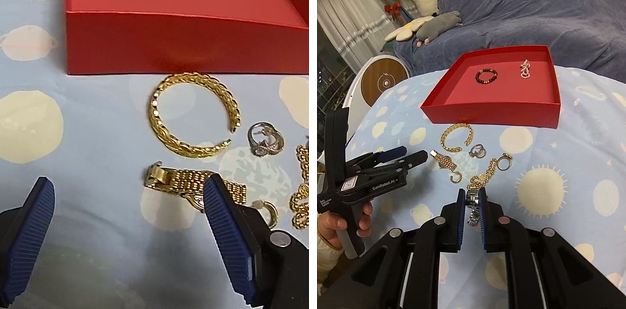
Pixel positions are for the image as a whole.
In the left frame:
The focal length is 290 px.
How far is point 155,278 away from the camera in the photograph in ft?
0.437

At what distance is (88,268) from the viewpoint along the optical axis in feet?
0.422

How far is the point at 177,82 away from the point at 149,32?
0.045m

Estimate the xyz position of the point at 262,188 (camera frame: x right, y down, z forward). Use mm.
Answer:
(64, 21, 167)

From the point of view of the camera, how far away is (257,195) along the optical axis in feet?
0.538

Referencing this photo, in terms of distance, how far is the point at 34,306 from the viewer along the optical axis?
4.53 inches

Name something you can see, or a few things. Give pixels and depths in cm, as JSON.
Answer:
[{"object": "gold watch", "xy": [185, 181], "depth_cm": 15.5}]

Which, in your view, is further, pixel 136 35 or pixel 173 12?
pixel 173 12

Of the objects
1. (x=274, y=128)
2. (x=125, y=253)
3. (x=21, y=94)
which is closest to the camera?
(x=125, y=253)

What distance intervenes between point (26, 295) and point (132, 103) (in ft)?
0.398

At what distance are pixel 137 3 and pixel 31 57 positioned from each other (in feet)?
0.329

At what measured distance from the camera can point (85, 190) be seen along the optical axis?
0.145 metres

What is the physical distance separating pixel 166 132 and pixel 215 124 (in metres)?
0.037

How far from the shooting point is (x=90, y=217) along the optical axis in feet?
0.458

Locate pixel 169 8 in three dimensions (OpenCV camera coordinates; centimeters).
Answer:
(1.4, -11.9, 22.0)

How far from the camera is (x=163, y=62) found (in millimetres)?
175

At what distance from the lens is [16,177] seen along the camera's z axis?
13.9 centimetres

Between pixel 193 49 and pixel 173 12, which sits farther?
pixel 173 12
